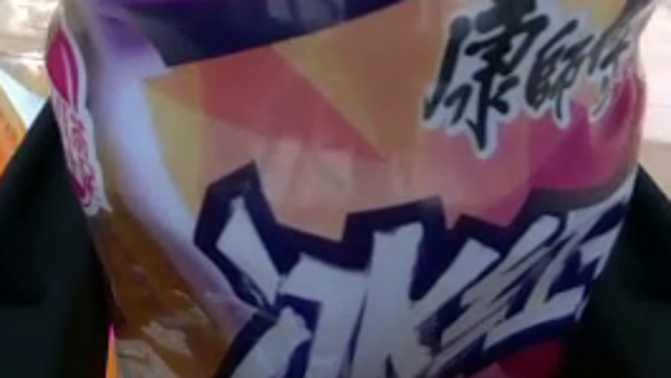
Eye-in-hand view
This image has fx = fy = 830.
Question: Say the depth of pixel 369,154. A rough figure will do. Say it as you would aloud.
Answer: seven centimetres

Question: Say the depth of pixel 359,157. A rough figure will do. Say it as you would aloud.
Answer: seven centimetres

Question: Say the depth of pixel 213,258. A rough figure will do. Say it as you would aloud.
Answer: eight centimetres

Question: Say the depth of pixel 1,265. A rough figure will do. Say it as you would aloud.
Answer: eight centimetres

Question: Say the depth of pixel 278,41. A rough figure will do. Say it as you would aloud.
Answer: six centimetres

Question: Say the depth of pixel 354,180. A rough figure will do. Say it as you would aloud.
Answer: seven centimetres

Question: Estimate the distance between the camera and pixel 220,144. A rough figure will do. Say it as you would aloud.
Answer: seven centimetres

